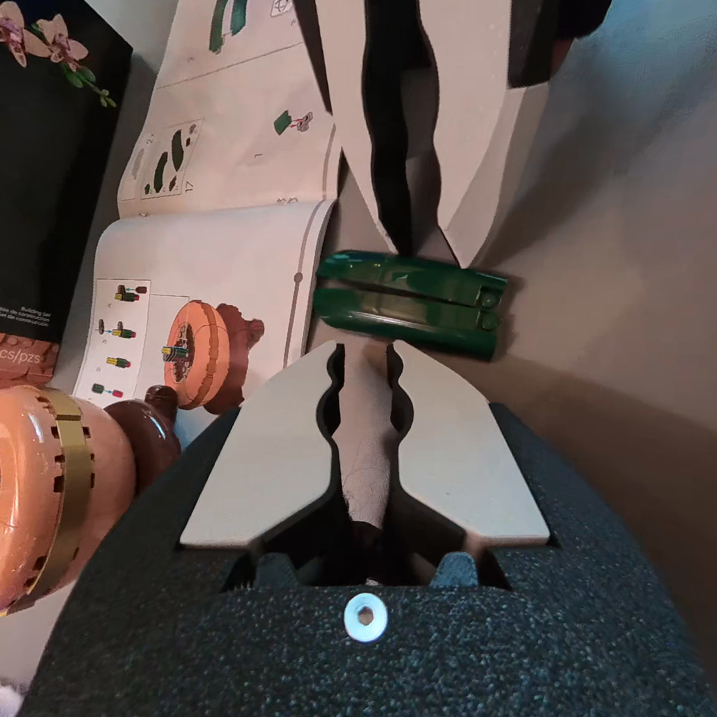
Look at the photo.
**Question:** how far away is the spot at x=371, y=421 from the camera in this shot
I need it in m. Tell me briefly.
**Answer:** Looks like 0.146m.

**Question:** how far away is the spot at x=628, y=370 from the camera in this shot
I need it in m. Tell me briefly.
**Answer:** Looks like 0.111m.

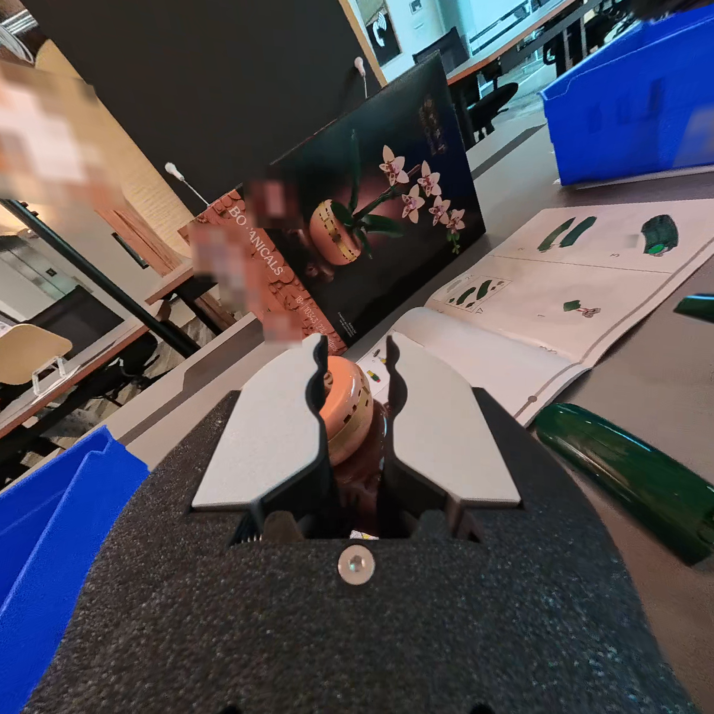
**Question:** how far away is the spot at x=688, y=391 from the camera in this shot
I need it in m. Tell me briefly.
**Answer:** Looks like 0.156m.

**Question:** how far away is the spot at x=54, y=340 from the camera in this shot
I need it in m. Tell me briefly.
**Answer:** Looks like 1.507m.

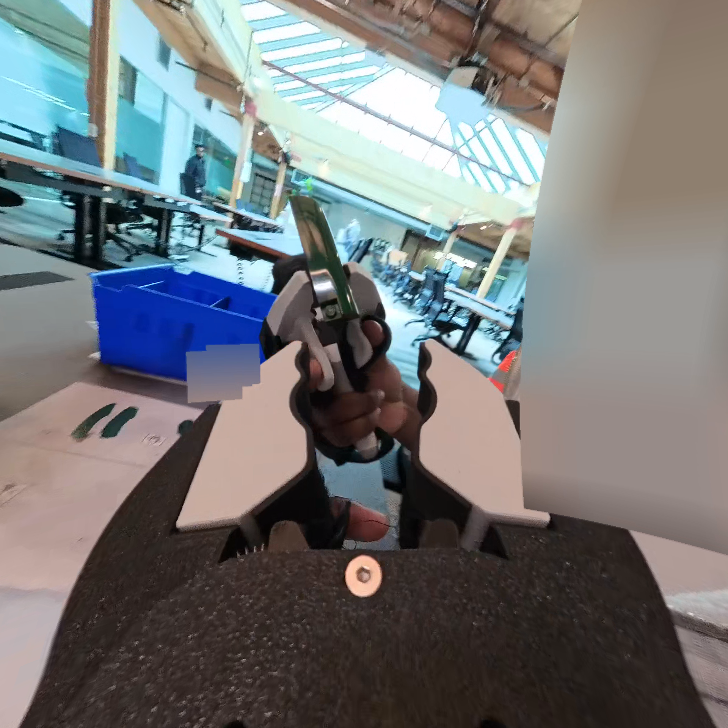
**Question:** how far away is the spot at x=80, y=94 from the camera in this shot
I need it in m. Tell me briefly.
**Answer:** Looks like 3.811m.

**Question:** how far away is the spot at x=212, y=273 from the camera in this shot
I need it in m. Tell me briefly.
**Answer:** Looks like 3.777m.

